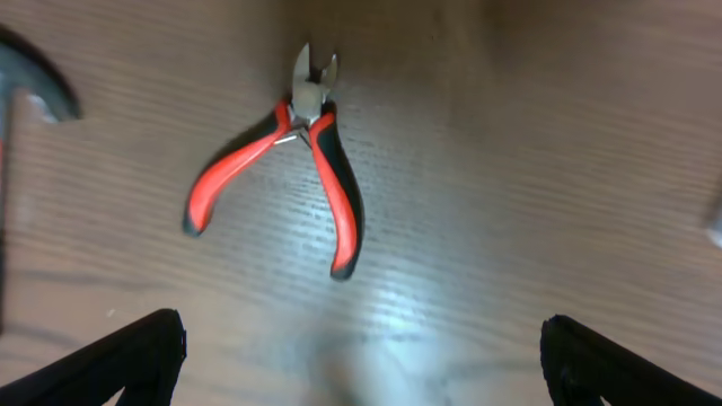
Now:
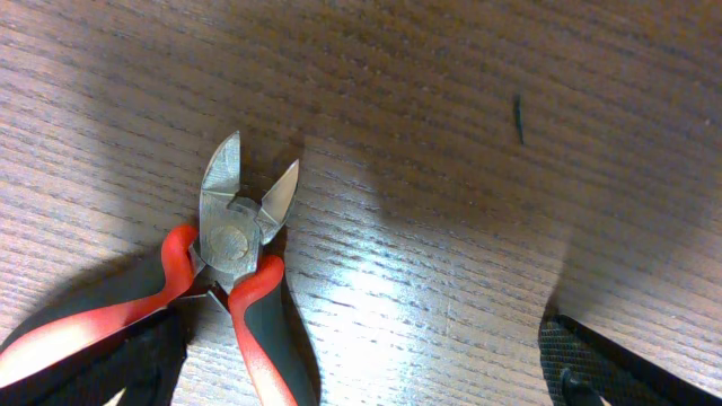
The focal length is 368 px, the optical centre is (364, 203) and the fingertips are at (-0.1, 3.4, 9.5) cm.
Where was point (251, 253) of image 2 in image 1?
[317, 106]
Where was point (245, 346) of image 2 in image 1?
[317, 157]
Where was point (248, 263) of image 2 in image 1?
[317, 110]
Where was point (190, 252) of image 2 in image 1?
[288, 109]
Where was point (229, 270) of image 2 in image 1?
[308, 116]
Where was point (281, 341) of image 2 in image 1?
[334, 156]
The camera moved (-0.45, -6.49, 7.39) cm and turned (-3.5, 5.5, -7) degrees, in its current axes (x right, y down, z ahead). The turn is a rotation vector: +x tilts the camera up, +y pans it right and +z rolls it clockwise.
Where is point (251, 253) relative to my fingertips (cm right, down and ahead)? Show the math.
Same point in image 1: (317, 106)
Lens distortion: small
Corrected for the turn = (317, 106) rotated by (3.5, -5.5, 7) degrees = (293, 72)
Shift in y = 72 - 253 = -181 px
Pixels from centre = 72 - 203 = -131 px
Depth = (focal length · move down - pixels from centre · move ahead) / shift = (368 · (-6.49) - (-131) · 7.39) / (-181) = (-2388.32 - (-968.09)) / (-181) = -1420.23 / (-181) = 7.8 cm
Right of the camera = (x - centre x) · depth / focal length = (251 - 364) · 7.8 / 368 = -2.4 cm
Down from the camera = (y - centre y) · depth / focal length = (253 - 203) · 7.8 / 368 = 1.1 cm
From the fingertips = (right, down, depth) - fingertips = (-2.4, 1.1, 7.8) - (-0.1, 3.4, 9.5) = (-2.3, -2.3, -1.7) cm
Is that point where the fingertips would close? no
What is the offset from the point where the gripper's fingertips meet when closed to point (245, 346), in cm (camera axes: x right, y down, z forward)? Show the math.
Same point in image 1: (317, 157)
Lens distortion: small
Corrected for the turn = (317, 157) rotated by (3.5, -5.5, 7) degrees = (288, 125)
Shift in y = 125 - 346 = -221 px
Pixels from centre = 125 - 203 = -78 px
Depth = (focal length · move down - pixels from centre · move ahead) / shift = (368 · (-6.49) - (-78) · 7.39) / (-221) = (-2388.32 - (-576.42)) / (-221) = -1811.9 / (-221) = 8.2 cm
Right of the camera = (x - centre x) · depth / focal length = (245 - 364) · 8.2 / 368 = -2.7 cm
Down from the camera = (y - centre y) · depth / focal length = (346 - 203) · 8.2 / 368 = 3.2 cm
From the fingertips = (right, down, depth) - fingertips = (-2.7, 3.2, 8.2) - (-0.1, 3.4, 9.5) = (-2.6, -0.2, -1.3) cm
Is that point where the fingertips would close? maybe
